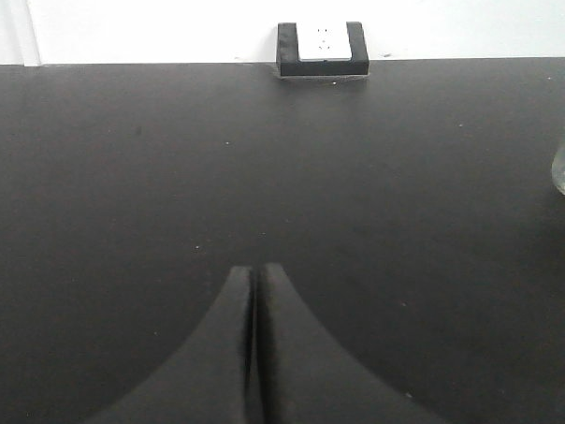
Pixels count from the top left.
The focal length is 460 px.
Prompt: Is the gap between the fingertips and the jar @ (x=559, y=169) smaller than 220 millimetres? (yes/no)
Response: No.

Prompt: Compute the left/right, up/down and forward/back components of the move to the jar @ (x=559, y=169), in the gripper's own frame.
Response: Right by 287 millimetres, down by 76 millimetres, forward by 293 millimetres.

